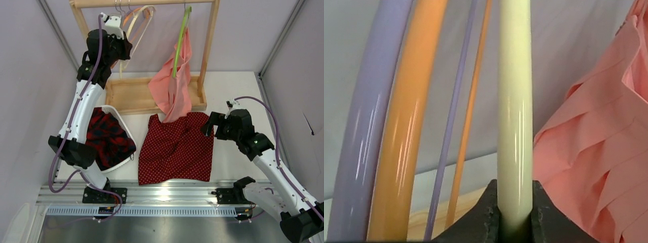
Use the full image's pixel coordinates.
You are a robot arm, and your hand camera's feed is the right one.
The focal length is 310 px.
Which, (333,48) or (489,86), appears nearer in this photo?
(333,48)

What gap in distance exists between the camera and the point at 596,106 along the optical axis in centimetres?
44.9

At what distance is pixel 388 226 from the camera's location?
0.318ft

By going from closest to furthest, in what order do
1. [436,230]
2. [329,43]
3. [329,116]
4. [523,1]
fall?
[523,1], [329,43], [329,116], [436,230]

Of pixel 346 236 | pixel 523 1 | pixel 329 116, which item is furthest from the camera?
pixel 329 116

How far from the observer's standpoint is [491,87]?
504 mm

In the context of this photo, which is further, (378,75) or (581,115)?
(581,115)

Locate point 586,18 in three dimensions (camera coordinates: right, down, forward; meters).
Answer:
(0.145, -0.148, 0.453)

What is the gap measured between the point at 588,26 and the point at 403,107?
42.4 centimetres

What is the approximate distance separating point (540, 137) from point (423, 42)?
0.45m

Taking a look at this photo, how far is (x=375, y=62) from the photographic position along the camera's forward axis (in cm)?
11.2

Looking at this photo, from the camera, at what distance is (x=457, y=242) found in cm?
7.9

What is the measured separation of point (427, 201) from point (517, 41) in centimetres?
51.9

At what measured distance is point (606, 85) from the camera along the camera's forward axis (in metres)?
0.42

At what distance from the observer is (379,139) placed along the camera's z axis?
107mm

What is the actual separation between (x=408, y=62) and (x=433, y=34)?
0.01m

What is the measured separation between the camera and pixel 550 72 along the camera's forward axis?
517 mm

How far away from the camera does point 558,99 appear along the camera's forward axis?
580mm

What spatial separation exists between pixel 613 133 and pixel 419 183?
37.4cm

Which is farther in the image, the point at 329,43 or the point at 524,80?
the point at 329,43

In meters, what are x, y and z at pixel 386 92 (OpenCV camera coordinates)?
(-0.033, -0.010, 0.111)

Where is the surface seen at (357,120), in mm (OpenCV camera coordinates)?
(-42, 0, 107)

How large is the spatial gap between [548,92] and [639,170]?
0.22m
